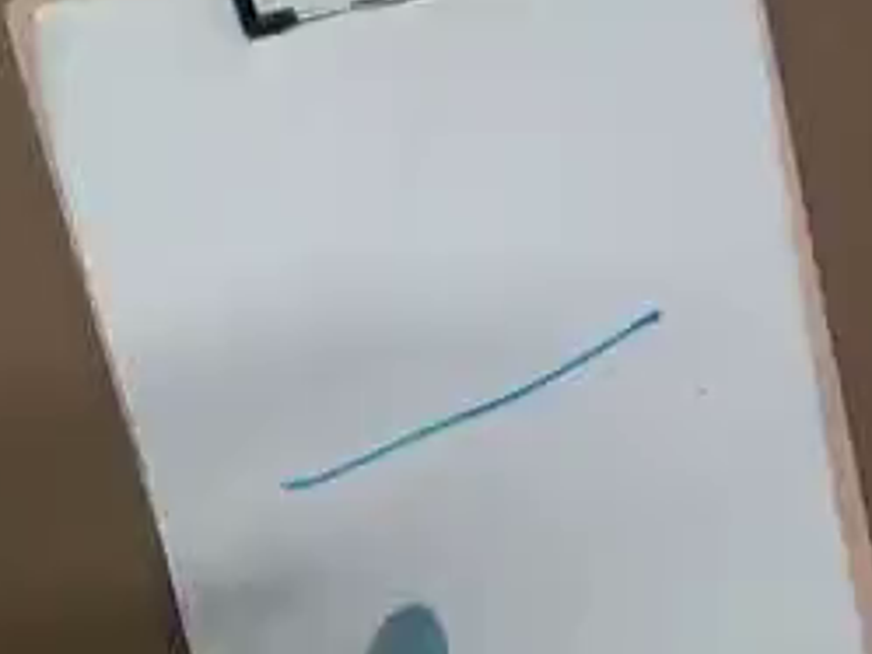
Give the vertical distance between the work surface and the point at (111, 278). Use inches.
Its height is 0.0 in.

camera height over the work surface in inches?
It's 16.0 in up.

